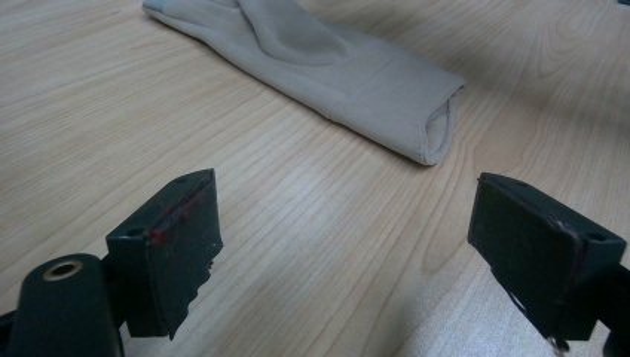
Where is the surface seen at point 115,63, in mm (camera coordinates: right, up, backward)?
(-129, 74, -206)

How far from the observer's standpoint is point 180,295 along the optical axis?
0.238 ft

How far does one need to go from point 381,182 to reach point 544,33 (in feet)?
0.78

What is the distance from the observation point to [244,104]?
186 mm

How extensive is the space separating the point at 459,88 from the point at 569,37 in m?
0.15

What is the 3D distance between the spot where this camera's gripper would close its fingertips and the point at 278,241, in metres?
0.04

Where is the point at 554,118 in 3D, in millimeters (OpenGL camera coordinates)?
(146, 37, -195)

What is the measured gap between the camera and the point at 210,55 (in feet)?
0.71

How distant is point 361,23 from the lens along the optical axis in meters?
0.26

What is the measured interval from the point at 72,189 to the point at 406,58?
213 millimetres

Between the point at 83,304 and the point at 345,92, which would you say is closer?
the point at 83,304

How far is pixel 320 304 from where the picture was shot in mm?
115

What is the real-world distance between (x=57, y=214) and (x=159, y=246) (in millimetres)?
100

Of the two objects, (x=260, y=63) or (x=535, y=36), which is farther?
(x=535, y=36)

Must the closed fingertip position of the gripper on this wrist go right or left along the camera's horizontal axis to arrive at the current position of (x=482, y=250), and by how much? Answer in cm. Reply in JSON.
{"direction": "right", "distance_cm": 3.9}

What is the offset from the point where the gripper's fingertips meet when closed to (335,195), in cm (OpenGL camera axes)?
(-0.1, 0.0, -3.4)

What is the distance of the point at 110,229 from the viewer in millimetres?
128

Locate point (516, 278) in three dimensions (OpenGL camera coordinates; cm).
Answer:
(4.9, -2.4, -7.8)

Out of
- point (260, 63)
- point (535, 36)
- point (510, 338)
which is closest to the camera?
point (510, 338)

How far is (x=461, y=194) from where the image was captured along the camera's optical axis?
0.499 feet

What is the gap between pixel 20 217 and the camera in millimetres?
130

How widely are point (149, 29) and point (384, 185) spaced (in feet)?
0.69

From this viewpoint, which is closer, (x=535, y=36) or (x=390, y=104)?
(x=390, y=104)

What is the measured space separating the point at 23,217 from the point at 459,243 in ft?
0.59

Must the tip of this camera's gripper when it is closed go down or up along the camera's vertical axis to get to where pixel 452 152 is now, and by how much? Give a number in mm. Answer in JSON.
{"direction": "up", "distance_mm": 21}

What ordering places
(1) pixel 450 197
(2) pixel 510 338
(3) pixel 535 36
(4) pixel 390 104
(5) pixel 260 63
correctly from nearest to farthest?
(2) pixel 510 338
(1) pixel 450 197
(4) pixel 390 104
(5) pixel 260 63
(3) pixel 535 36

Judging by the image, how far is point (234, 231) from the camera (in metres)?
0.13
